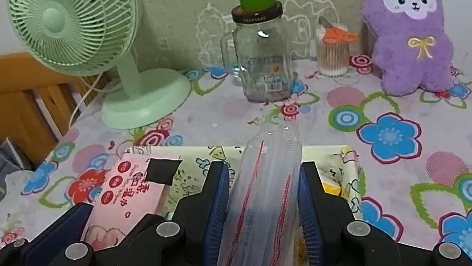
Q1. How wide is the small cotton-swab container, so I know how far to open the claw?
1: 0.5in
2: 4.9in
3: 2.3in
4: 1.1in
A1. 3: 2.3in

Q2. Seen from the camera, which is farther off, the purple plush rabbit or the small cotton-swab container?
1: the small cotton-swab container
2: the purple plush rabbit
A2. 1: the small cotton-swab container

